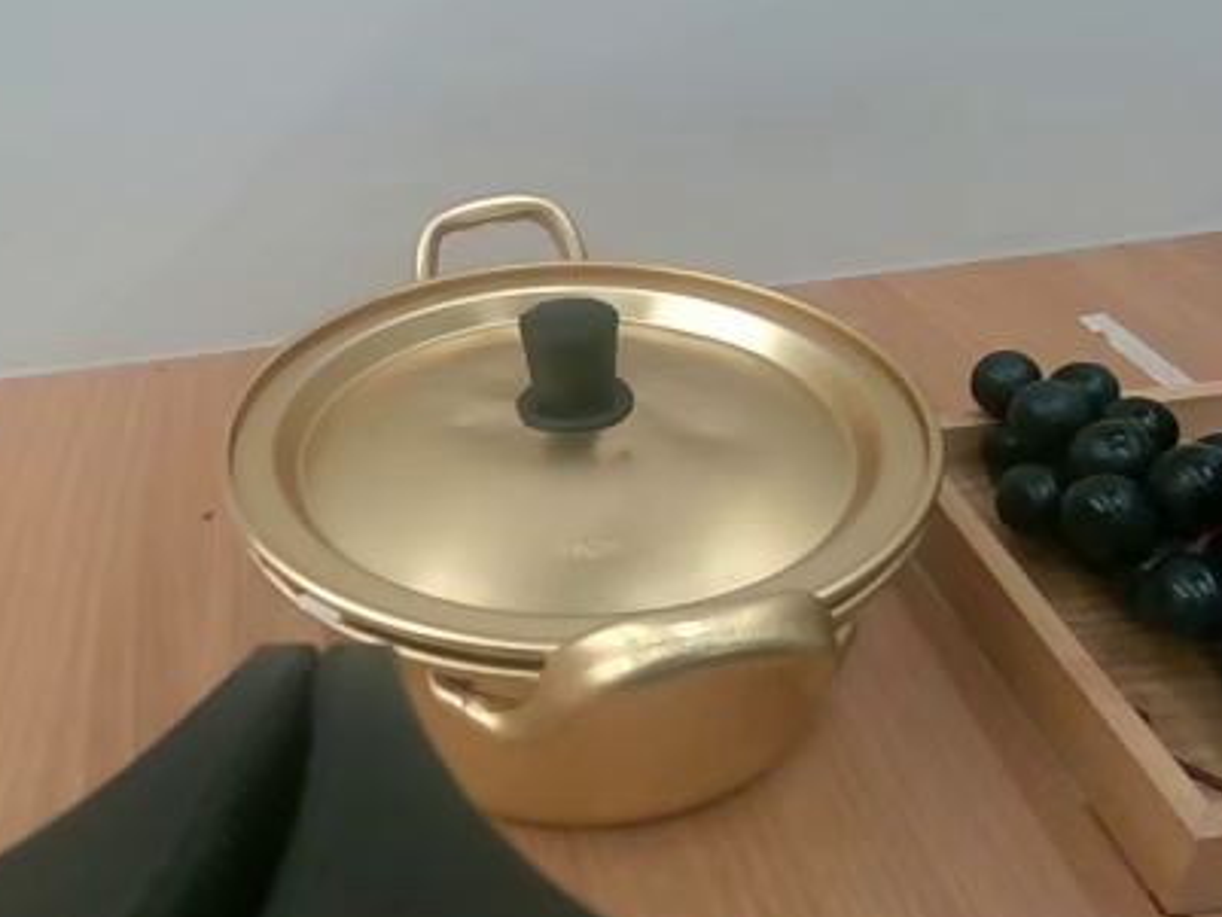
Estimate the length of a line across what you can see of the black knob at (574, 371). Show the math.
Real size ≈ 3.2 cm
Endpoints: (574, 297), (574, 434)
Size in the image = 434 − 297 = 137 px
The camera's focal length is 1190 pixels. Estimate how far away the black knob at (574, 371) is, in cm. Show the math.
Distance from the camera = focal length × real size ÷ size in the image = 1190 × 3.2 ÷ 137 = 27.8 cm
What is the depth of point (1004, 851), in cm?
26.1
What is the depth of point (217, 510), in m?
0.397
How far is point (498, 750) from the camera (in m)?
0.252
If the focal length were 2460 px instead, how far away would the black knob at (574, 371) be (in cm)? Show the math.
Distance from the camera = focal length × real size ÷ size in the image = 2460 × 3.2 ÷ 137 = 57.5 cm
